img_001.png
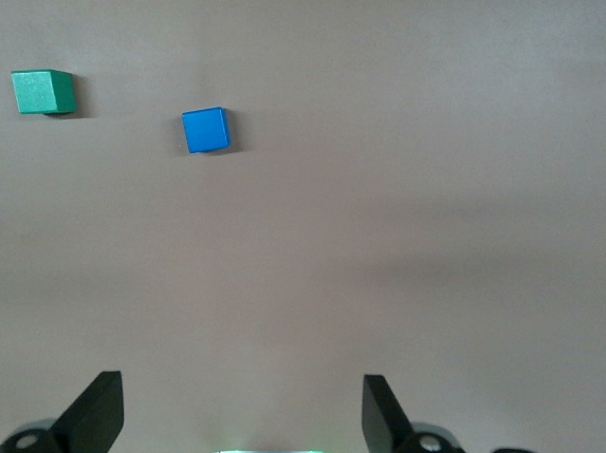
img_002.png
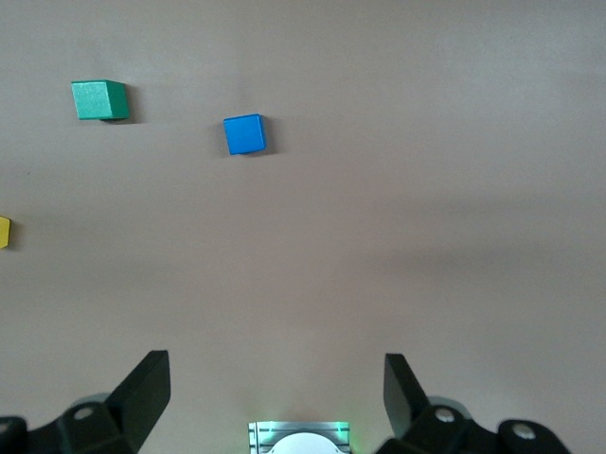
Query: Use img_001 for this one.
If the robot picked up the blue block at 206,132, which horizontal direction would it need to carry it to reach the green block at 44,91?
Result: left
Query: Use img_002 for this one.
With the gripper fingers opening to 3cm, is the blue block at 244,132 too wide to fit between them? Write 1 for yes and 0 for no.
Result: 1
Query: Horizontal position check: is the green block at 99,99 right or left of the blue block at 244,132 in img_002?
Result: left
